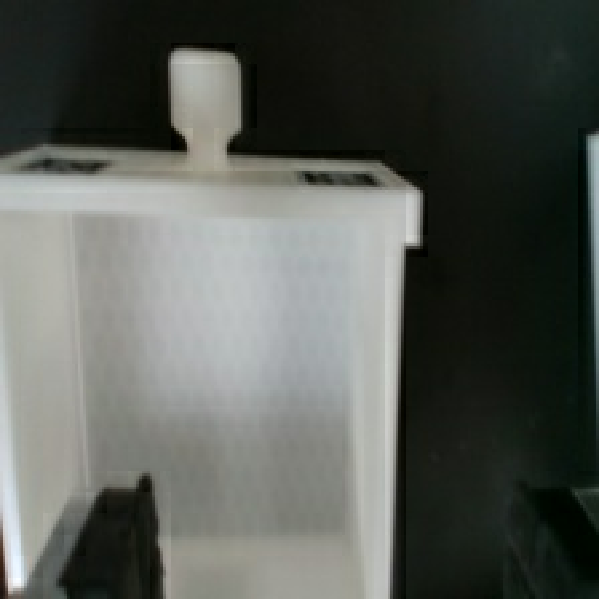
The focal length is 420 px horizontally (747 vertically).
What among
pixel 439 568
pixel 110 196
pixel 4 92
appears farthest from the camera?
pixel 439 568

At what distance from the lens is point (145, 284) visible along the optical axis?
0.465 feet

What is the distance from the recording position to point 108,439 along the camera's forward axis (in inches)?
5.85

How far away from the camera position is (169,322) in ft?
0.473

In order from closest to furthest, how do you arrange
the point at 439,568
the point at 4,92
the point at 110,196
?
the point at 110,196, the point at 4,92, the point at 439,568

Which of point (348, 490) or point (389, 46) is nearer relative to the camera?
point (389, 46)

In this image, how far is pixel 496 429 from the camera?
0.158m

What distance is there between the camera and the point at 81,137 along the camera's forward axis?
5.29 inches

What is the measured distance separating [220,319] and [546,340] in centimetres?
11.8

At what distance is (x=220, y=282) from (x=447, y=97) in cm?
8.3

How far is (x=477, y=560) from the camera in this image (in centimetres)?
16.6

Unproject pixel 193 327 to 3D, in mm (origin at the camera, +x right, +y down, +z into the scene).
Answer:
(-38, 6, 145)

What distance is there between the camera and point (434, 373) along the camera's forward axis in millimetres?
154

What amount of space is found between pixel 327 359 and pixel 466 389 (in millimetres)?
52

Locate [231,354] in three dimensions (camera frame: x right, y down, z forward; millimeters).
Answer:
(-25, 12, 147)

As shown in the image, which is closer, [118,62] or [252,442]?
[118,62]

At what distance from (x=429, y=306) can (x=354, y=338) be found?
27 millimetres

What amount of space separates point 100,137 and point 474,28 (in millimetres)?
122

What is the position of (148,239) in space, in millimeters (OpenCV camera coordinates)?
(-51, -10, 140)

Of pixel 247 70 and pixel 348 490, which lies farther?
pixel 348 490

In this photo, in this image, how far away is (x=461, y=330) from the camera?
0.499ft

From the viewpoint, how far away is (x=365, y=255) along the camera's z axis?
0.470ft

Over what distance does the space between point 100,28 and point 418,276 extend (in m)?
0.113
